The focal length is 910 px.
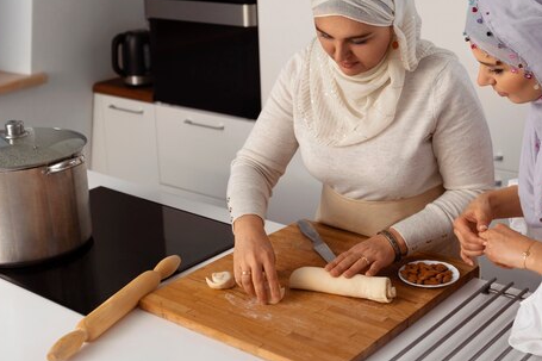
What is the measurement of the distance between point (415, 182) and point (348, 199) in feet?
0.47

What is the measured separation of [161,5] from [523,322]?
2328mm

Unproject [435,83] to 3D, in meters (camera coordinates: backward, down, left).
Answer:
(-1.67, -0.18, -0.31)

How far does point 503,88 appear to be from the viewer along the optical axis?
1.26m

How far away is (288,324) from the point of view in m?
1.37

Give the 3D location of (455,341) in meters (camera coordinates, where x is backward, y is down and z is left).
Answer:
(-1.32, 0.23, -0.27)

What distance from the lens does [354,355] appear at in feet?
4.14

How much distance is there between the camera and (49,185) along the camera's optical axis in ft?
5.31

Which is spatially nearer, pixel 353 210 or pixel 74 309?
pixel 74 309

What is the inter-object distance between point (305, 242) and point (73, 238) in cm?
43

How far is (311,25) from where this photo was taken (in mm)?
2893

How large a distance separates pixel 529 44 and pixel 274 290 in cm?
56

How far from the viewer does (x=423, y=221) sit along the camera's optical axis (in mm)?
1617

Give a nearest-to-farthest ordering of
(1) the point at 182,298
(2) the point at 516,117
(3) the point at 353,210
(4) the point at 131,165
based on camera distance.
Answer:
1. (1) the point at 182,298
2. (3) the point at 353,210
3. (2) the point at 516,117
4. (4) the point at 131,165

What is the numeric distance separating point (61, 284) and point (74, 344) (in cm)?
29

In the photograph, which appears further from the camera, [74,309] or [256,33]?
[256,33]

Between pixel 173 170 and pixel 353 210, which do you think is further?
pixel 173 170

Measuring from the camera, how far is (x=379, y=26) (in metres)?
1.61

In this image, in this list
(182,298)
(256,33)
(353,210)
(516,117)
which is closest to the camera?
(182,298)

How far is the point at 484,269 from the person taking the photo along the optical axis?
8.69 feet

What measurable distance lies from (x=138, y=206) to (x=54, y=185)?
36 centimetres

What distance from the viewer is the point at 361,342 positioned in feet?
4.25

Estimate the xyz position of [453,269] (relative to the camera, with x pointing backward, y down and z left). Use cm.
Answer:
(-151, 15, -31)
